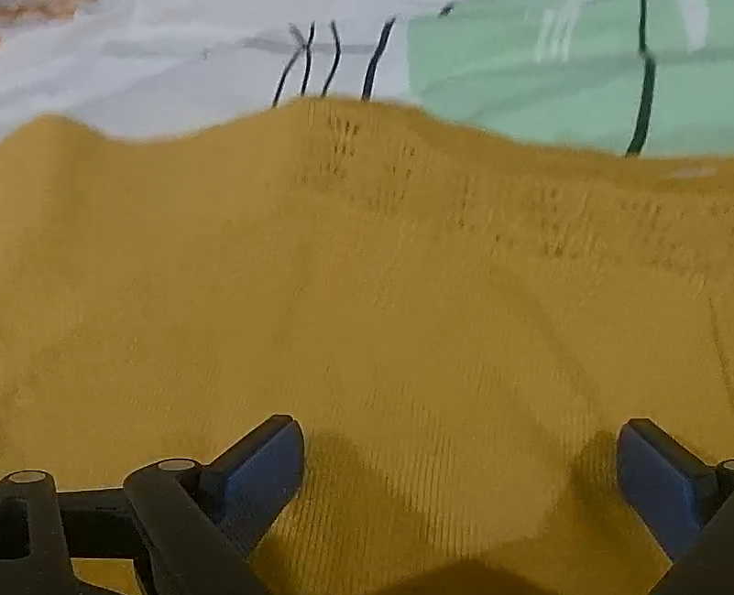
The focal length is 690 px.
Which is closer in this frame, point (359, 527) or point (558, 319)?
point (359, 527)

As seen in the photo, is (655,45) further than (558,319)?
Yes

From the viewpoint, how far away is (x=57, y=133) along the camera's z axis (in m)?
0.258

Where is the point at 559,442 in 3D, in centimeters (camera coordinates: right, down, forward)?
(4.3, 3.4, 14.9)

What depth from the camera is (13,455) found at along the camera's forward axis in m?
0.159

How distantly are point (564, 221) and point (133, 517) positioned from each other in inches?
6.51

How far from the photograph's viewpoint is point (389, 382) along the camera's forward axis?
6.61 inches

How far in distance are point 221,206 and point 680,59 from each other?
0.222m

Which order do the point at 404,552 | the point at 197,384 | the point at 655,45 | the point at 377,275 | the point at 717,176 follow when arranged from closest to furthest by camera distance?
the point at 404,552 < the point at 197,384 < the point at 377,275 < the point at 717,176 < the point at 655,45

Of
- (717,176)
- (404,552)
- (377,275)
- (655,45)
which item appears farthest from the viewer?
(655,45)

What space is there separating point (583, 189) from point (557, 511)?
0.127 metres

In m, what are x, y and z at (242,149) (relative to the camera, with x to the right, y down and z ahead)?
(-0.049, -0.057, 0.260)

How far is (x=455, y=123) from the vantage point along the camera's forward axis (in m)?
0.274

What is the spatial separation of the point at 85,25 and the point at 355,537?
0.384m

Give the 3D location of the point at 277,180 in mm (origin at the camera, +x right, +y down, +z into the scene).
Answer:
(-33, -41, 242)

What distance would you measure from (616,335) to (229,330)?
10.4cm

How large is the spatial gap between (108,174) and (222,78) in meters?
0.090

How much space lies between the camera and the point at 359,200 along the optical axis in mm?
229

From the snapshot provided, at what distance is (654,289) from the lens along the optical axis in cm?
18.3

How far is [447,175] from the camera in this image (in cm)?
24.0

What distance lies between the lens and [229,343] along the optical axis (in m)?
0.181

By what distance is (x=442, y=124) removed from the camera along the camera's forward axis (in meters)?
0.273

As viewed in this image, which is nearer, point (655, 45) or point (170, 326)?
point (170, 326)
